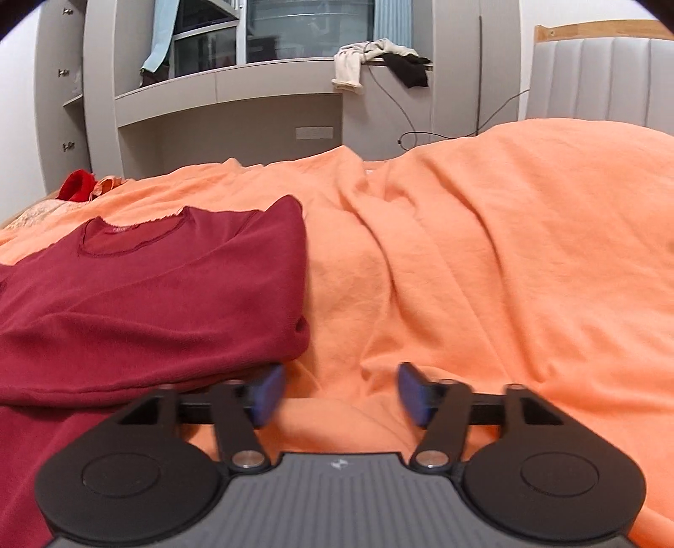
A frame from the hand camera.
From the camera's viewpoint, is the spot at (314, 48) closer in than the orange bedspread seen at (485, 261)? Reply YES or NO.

NO

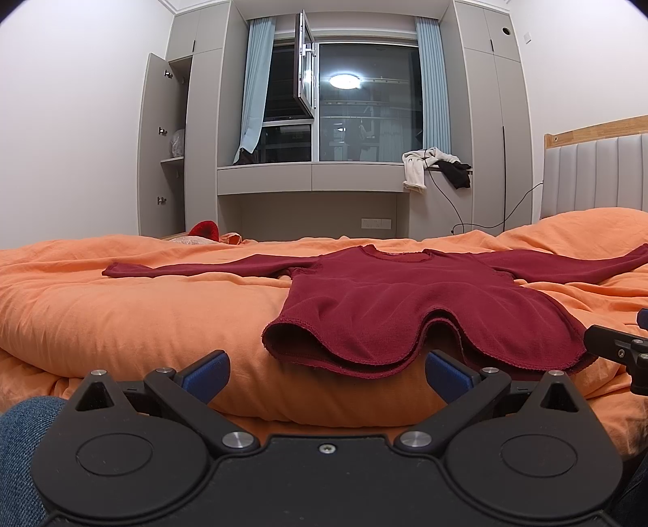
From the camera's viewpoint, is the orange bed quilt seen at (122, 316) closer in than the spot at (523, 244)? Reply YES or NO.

YES

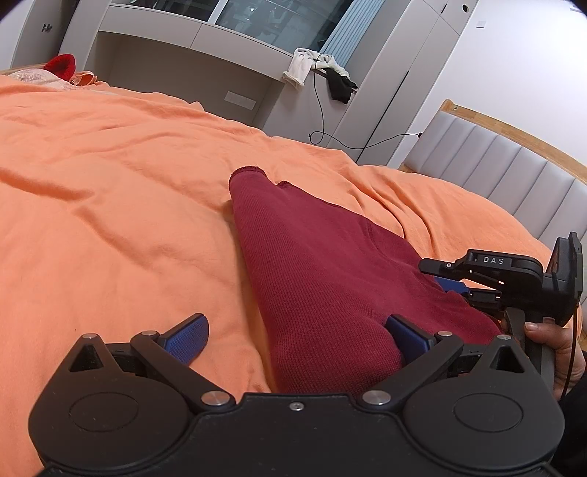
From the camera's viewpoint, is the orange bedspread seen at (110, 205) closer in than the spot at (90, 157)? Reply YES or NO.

YES

